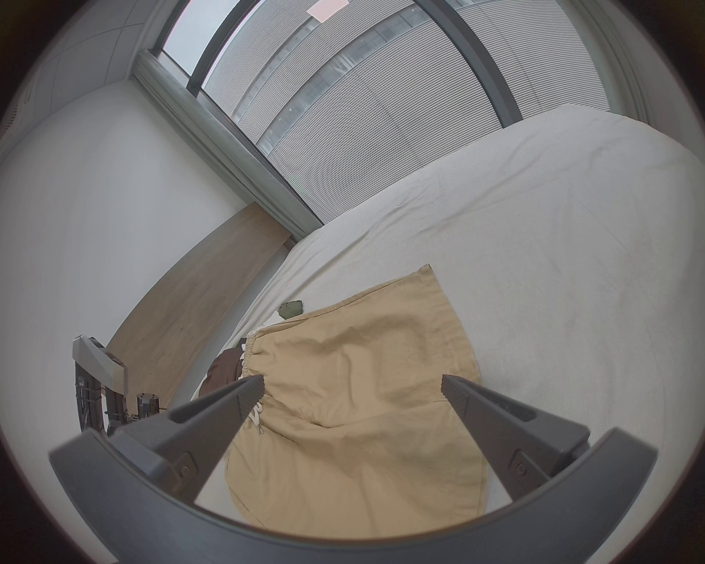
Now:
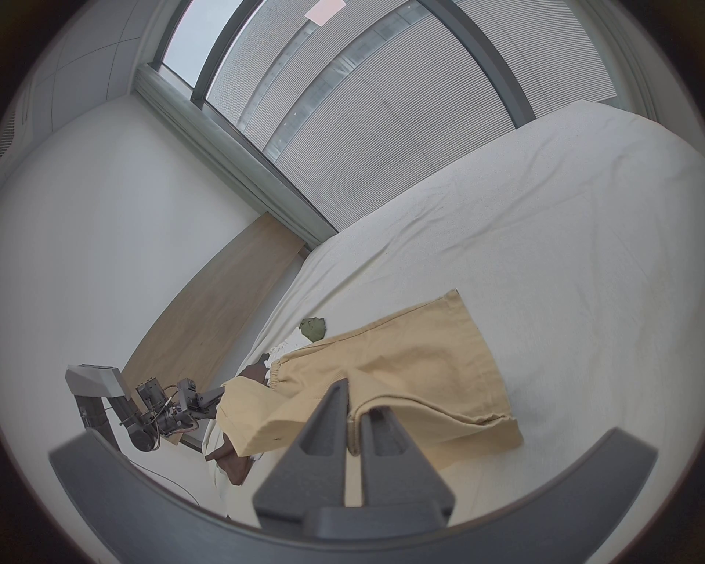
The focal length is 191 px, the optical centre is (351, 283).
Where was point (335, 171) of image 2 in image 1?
[323, 164]
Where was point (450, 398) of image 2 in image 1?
[417, 365]
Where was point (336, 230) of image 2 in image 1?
[322, 223]
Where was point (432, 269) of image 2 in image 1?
[407, 249]
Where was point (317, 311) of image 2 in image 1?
[296, 296]
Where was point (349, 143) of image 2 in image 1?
[339, 136]
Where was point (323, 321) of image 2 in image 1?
[300, 303]
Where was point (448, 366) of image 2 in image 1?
[416, 334]
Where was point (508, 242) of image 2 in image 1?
[481, 222]
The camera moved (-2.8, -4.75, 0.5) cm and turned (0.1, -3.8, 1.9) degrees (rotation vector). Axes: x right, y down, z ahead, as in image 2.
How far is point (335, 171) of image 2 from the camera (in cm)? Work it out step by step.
In image 1: (323, 164)
Lens distortion: too large to triangulate
Depth ≈ 110.9 cm
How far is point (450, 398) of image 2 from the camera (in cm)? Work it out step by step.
In image 1: (417, 365)
Lens distortion: too large to triangulate
Depth ≈ 20.1 cm
